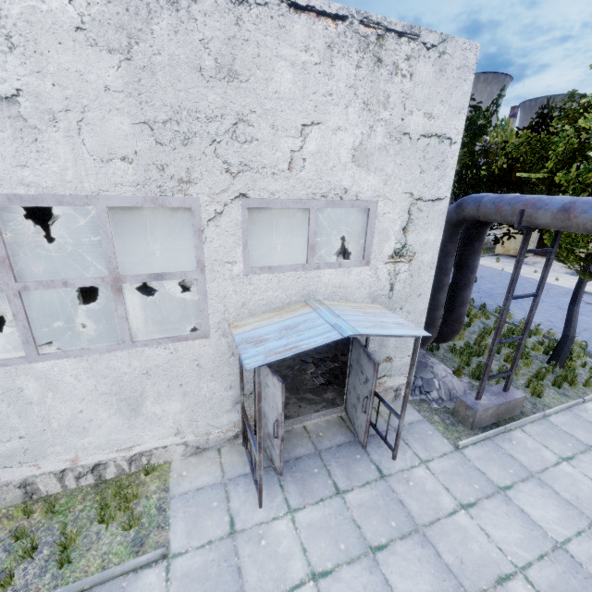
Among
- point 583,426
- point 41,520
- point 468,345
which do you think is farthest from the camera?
point 468,345

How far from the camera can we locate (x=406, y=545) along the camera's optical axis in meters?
4.82

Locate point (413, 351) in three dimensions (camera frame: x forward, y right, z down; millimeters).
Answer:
(5410, 2156, 1023)

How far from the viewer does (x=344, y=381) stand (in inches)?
341

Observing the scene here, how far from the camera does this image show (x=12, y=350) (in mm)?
9664

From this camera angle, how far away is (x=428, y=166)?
5.98 m

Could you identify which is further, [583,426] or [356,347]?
[583,426]

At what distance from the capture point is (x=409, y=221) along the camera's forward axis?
6.26 m

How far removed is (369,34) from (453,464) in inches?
323

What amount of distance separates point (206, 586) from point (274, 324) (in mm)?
3897

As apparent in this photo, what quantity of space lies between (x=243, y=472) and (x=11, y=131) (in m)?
6.50

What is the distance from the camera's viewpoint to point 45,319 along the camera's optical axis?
432 inches

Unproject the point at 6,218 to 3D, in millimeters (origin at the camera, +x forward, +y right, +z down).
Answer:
(11633, -11360, -3035)

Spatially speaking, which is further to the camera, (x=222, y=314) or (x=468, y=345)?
(x=468, y=345)

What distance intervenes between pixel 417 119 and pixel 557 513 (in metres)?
7.66

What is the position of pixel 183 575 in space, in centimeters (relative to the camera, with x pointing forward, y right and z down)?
(435, -165, 411)

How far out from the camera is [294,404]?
25.2 ft

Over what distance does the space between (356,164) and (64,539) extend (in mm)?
7719

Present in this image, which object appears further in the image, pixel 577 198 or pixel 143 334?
pixel 143 334

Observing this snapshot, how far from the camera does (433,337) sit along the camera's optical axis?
8.46 meters

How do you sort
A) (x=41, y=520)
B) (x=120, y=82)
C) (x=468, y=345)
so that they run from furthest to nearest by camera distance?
(x=468, y=345), (x=41, y=520), (x=120, y=82)

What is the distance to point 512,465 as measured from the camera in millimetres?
6289

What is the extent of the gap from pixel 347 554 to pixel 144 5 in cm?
823
